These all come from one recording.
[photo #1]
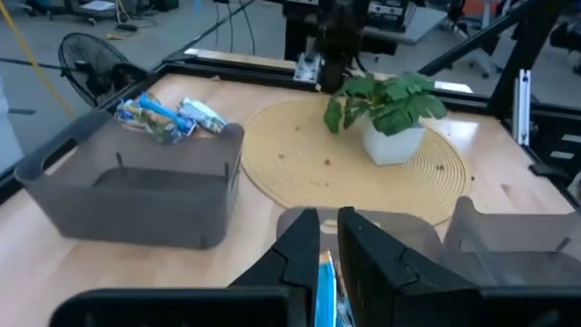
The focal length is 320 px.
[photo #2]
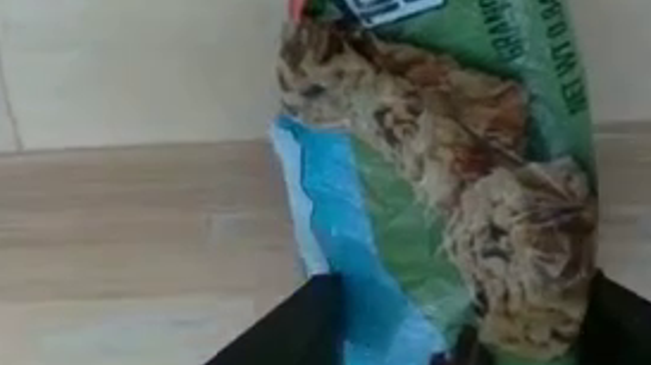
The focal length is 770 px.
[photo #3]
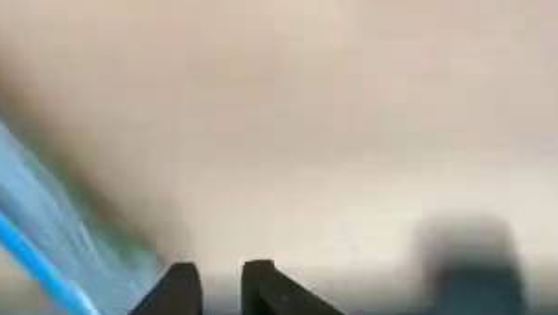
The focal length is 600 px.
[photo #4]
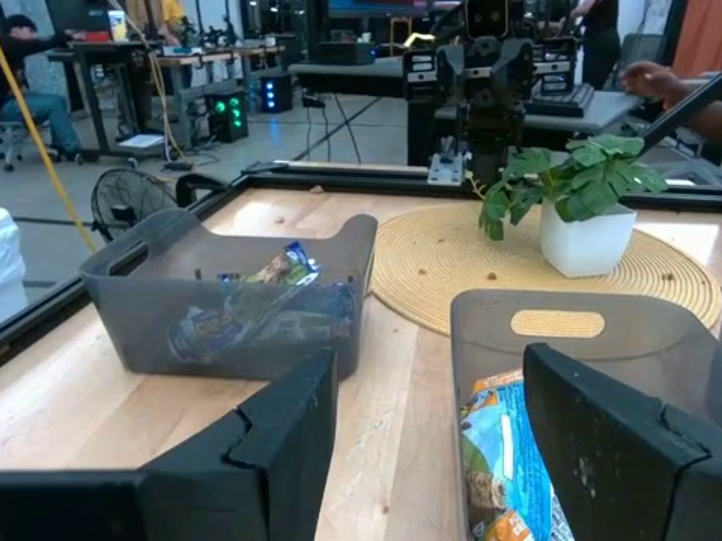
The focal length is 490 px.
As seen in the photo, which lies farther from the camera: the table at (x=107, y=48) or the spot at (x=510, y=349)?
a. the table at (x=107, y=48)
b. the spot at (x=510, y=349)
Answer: a
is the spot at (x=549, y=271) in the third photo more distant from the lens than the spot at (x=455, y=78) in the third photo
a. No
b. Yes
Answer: b
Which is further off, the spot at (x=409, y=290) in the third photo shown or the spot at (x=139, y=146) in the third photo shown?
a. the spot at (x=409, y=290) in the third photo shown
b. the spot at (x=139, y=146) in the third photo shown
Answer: a
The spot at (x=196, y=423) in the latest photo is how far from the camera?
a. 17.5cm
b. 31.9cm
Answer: b
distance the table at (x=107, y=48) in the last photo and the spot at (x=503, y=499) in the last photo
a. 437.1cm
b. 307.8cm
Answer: a
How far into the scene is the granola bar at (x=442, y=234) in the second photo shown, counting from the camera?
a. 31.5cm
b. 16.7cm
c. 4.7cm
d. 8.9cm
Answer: d
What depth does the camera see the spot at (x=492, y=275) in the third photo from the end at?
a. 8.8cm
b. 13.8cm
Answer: a
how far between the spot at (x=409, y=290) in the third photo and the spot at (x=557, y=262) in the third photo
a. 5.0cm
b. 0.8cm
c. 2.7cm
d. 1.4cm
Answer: a
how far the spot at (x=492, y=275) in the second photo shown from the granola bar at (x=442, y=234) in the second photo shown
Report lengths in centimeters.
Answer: 0.7cm
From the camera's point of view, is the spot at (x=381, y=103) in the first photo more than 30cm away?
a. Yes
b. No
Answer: a
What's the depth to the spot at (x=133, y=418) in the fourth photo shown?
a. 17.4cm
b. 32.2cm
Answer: b
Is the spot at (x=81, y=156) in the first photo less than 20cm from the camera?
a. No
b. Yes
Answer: a
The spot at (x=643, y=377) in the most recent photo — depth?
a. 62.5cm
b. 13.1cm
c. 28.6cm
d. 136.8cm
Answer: c
